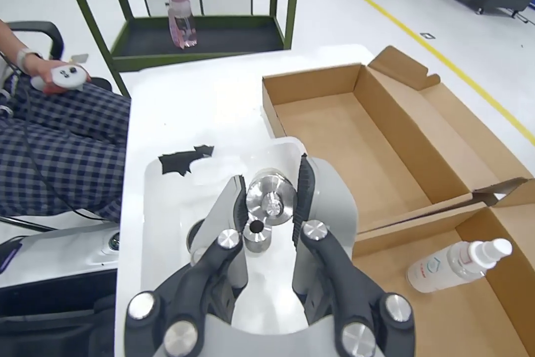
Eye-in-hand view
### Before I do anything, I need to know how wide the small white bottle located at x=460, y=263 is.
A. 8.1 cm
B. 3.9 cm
B.

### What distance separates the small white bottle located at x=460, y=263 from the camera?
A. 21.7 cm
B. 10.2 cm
A.

